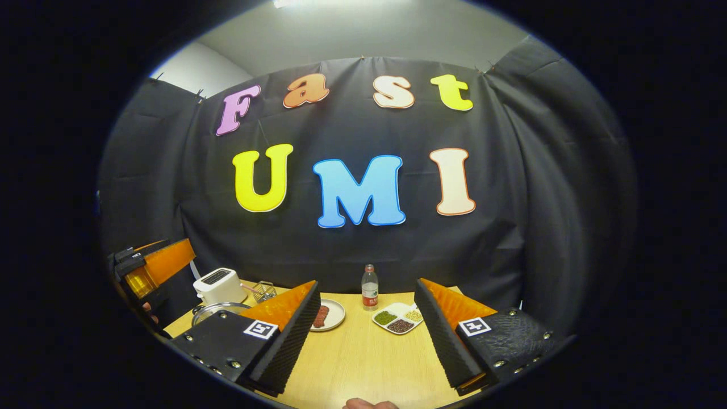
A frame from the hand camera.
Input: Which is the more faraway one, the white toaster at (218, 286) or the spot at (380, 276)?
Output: spot at (380, 276)
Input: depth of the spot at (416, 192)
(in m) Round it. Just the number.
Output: 0.69
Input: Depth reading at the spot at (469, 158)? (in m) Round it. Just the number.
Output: 0.66
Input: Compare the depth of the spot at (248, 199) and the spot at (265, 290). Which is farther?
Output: spot at (248, 199)
